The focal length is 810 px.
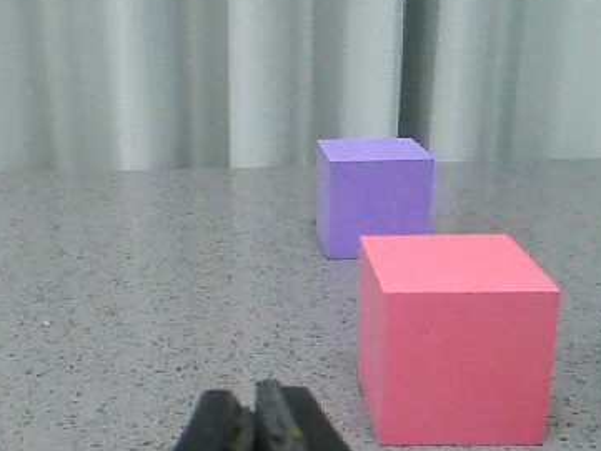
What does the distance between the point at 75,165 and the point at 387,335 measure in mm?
482

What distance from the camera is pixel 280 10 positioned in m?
0.670

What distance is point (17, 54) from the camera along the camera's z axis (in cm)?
66.1

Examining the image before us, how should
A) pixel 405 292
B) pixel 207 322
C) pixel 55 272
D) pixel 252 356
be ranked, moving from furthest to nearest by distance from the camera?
pixel 55 272 → pixel 207 322 → pixel 252 356 → pixel 405 292

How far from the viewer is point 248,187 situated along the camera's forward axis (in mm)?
640

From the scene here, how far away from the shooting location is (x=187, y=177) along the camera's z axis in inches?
26.29

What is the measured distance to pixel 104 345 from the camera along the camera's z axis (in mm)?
370

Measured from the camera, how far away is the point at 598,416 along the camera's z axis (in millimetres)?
318

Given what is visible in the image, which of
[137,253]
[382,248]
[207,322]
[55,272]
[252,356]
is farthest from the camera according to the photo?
[137,253]

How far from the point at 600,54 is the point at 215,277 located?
428mm

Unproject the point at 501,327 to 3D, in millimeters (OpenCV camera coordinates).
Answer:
(69, 35, 283)

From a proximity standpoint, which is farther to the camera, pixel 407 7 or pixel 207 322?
pixel 407 7

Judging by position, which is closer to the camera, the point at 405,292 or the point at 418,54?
the point at 405,292

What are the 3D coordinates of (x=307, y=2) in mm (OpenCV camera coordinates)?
(5, -181, 676)

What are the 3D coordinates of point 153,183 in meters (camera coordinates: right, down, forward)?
(-0.118, -0.033, 0.650)

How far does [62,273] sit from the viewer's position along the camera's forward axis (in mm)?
456

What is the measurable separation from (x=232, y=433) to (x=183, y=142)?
61.9 centimetres

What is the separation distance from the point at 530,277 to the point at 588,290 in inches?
6.51

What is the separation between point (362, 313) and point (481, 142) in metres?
0.430

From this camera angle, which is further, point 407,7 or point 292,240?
point 407,7

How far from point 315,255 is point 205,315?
10.6 centimetres

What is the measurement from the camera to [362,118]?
70.5 centimetres

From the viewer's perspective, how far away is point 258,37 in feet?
2.198
